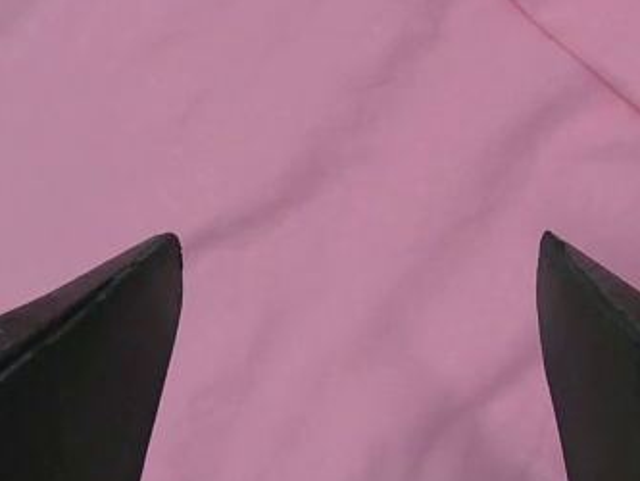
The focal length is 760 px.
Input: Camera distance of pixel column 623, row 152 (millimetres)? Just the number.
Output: 270
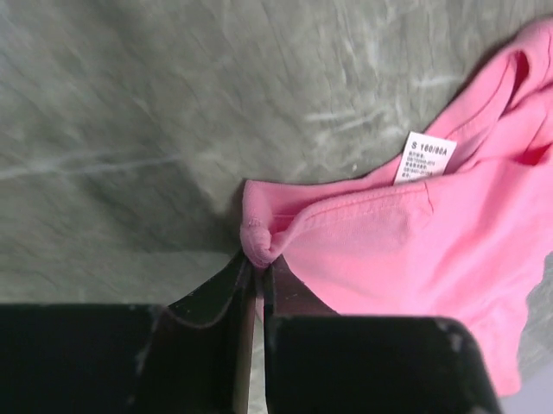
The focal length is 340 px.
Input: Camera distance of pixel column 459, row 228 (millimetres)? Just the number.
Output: 206
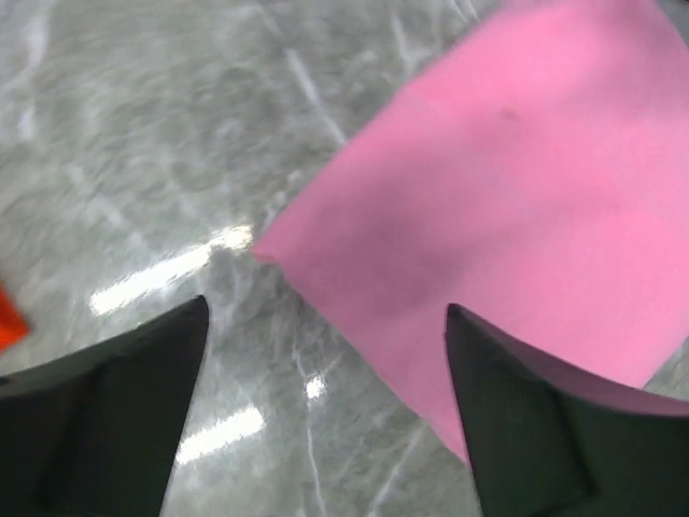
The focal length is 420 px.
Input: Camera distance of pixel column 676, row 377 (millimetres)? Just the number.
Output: 281
